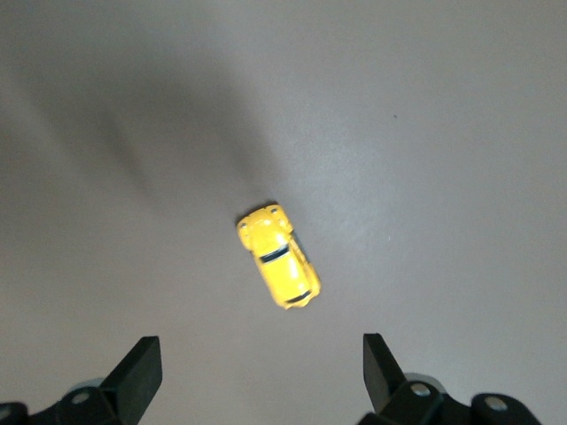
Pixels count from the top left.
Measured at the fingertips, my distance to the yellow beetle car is 138 mm.
